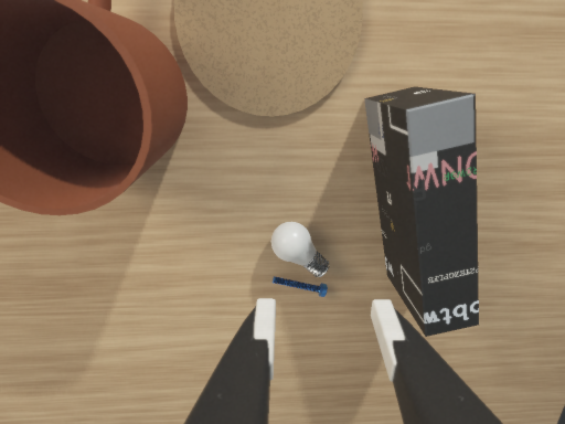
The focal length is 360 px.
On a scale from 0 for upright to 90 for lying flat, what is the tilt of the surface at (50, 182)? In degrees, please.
0

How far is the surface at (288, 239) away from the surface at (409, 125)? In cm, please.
9.6

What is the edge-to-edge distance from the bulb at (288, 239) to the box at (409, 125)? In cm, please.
3.9

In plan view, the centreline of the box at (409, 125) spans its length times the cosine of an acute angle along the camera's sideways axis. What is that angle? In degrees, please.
77

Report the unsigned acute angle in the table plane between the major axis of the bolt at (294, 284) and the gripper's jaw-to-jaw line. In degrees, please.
16

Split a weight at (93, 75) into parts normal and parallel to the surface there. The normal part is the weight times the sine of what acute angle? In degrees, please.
90

